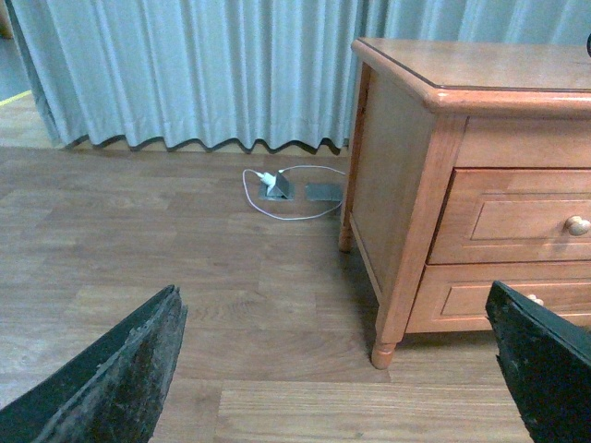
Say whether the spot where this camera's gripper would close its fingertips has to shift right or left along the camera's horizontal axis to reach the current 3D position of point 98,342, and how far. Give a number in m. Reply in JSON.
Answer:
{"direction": "left", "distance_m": 0.049}

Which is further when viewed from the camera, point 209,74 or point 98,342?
point 209,74

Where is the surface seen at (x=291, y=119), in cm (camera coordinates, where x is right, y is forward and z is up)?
(-1.5, 142.7, 41.6)

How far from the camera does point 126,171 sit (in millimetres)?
1331

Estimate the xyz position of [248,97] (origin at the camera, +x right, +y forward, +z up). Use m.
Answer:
(-0.172, 1.370, 0.483)

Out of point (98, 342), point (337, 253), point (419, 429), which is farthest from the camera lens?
point (337, 253)

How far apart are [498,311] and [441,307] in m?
0.521

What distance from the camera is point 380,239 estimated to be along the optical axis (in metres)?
0.644

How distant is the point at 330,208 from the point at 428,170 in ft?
2.468

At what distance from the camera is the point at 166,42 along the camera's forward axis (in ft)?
4.094

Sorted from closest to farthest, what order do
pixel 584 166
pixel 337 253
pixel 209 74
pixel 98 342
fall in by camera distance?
1. pixel 98 342
2. pixel 584 166
3. pixel 337 253
4. pixel 209 74

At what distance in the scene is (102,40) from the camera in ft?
4.027

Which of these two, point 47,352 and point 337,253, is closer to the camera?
point 47,352

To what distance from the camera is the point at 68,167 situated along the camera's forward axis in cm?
133.7

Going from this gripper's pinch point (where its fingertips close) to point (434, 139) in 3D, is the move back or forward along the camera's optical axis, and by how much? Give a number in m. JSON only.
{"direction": "forward", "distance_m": 0.307}

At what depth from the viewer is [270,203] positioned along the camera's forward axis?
3.890 ft

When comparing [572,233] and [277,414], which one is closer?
[572,233]

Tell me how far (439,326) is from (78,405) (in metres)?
0.618

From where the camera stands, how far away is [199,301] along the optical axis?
0.829m

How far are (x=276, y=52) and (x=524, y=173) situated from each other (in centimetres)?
105.2

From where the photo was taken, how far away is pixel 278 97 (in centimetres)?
136.5

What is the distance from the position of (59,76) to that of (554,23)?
1.672 m

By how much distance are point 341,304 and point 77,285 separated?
2.018 feet

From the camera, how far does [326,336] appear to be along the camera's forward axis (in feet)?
2.489

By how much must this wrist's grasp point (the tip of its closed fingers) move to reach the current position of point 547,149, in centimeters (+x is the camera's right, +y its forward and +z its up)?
(28.4, 32.3, 11.2)

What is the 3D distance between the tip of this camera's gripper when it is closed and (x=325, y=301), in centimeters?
76.0

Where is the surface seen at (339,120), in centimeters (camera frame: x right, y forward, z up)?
(17.0, 142.0, 41.0)
